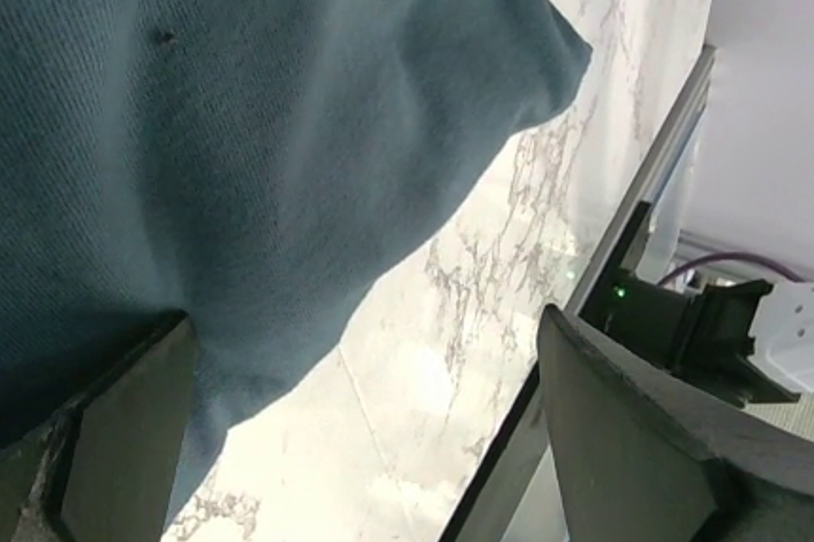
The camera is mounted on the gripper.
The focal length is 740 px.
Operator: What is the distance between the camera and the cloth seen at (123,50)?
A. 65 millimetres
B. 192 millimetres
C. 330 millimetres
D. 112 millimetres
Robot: D
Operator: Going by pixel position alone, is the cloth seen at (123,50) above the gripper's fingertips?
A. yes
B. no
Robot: A
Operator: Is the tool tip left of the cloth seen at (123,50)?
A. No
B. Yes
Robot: A
